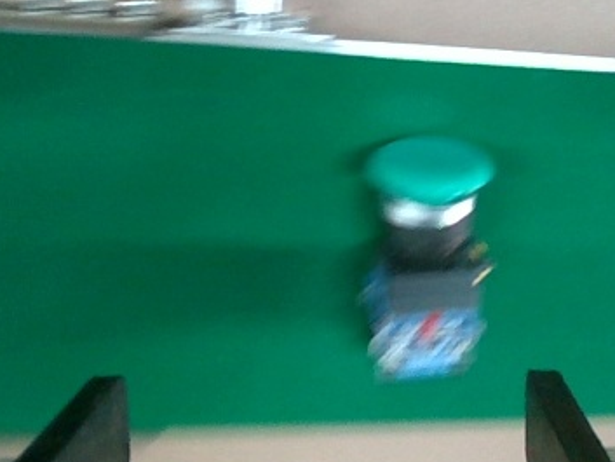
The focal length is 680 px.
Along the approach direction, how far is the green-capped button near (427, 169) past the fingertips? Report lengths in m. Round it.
The green-capped button near (427, 169) is 0.06 m ahead.
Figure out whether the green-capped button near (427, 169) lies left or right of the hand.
Looks like right.
